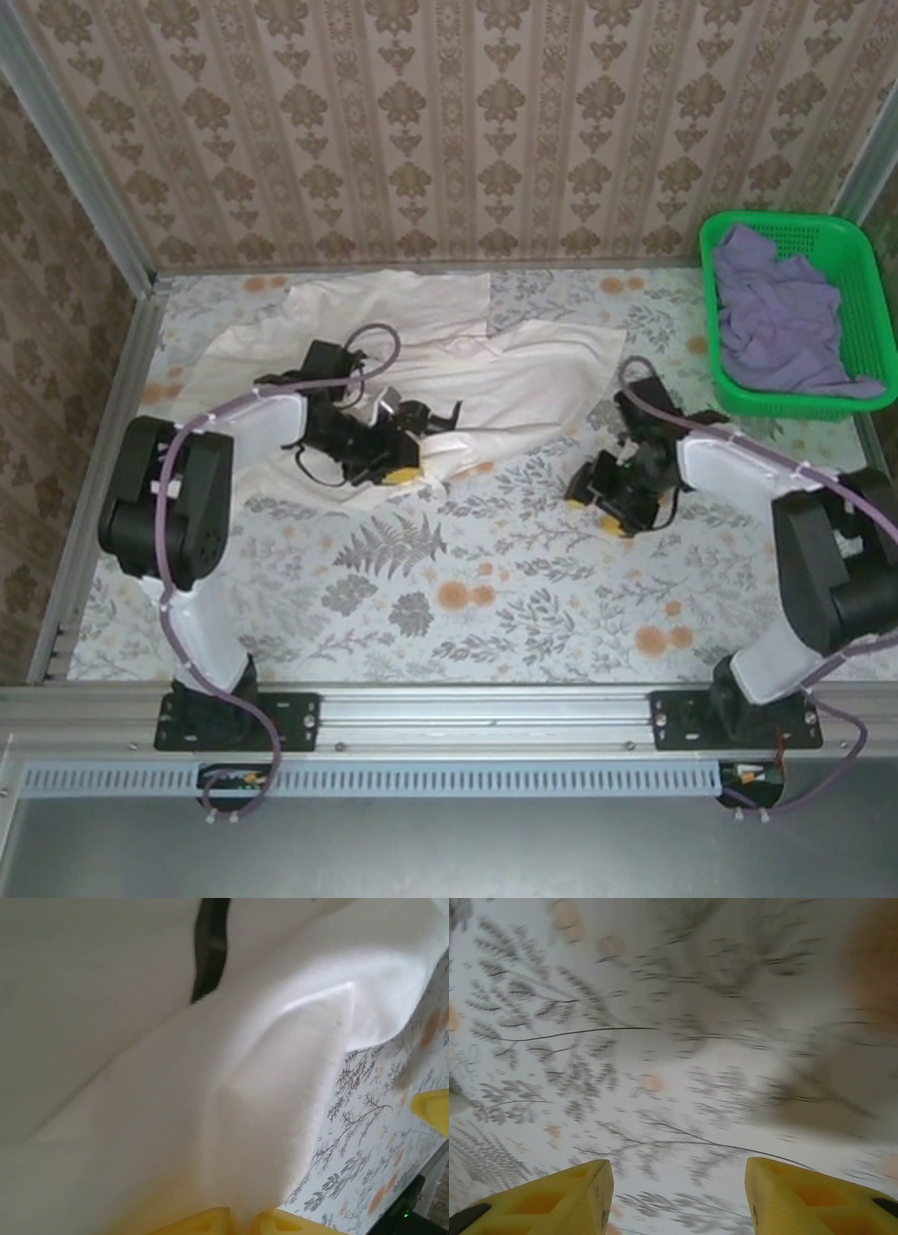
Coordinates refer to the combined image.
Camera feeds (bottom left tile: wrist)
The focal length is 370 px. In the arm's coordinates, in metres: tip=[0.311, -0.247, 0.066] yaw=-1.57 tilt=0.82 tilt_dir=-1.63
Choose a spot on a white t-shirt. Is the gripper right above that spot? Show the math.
White t-shirt: pixel (101, 1021)
Where the gripper would land: (168, 1169)
Error right in the picture ~ -0.004 m
Error up in the picture ~ 0.044 m
Picture right, in the arm's axes = (cos(yaw), sin(yaw)) = (cos(-1.57), sin(-1.57)) = (0.001, -1.000)
Picture up, in the arm's axes = (-sin(yaw), cos(yaw)) = (1.000, 0.001)
Move = error right * picture right + error up * picture up = -0.004 * (0.001, -1.000) + 0.044 * (1.000, 0.001) = (0.044, 0.004) m
Goal = tip + move = (0.311, -0.247) + (0.044, 0.004) = (0.355, -0.243) m
Distance to move = sqrt(0.044**2 + 0.004**2) = 0.044 m
Lined up (within 0.02 m)? 0.044 >= 0.02, so no
